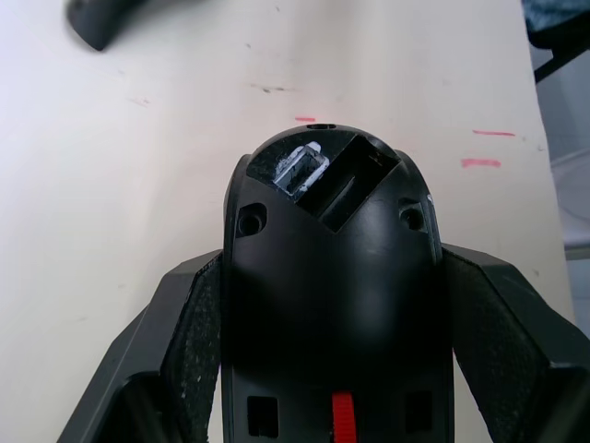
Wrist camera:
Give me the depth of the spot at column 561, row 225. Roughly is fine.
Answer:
183 millimeters.
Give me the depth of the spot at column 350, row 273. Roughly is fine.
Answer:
82 millimeters.
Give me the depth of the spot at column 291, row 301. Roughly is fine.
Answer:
81 millimeters.
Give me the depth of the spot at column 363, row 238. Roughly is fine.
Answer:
84 millimeters.
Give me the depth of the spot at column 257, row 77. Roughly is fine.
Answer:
224 millimeters.
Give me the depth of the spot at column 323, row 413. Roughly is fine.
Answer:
77 millimeters.
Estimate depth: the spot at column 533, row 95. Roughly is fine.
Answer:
212 millimeters.
